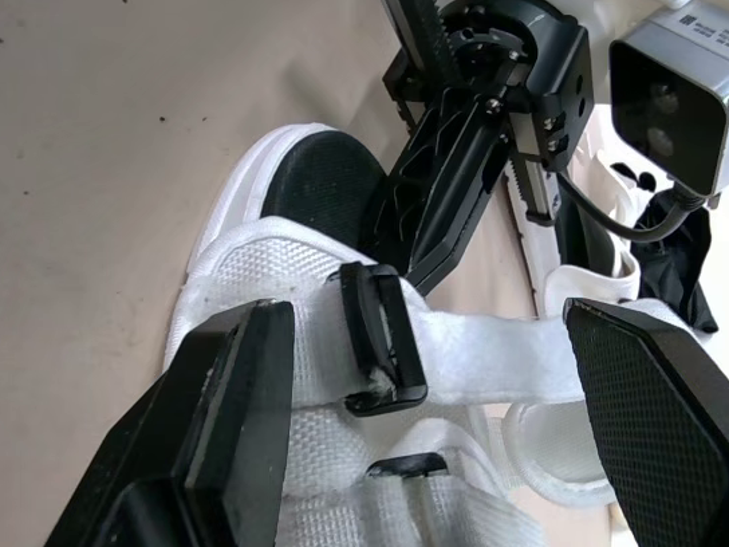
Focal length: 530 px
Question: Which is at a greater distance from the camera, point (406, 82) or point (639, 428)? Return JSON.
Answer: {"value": "point (406, 82)"}

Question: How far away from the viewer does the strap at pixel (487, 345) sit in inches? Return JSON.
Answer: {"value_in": 4.6}

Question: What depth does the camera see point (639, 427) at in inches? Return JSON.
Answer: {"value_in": 3.0}

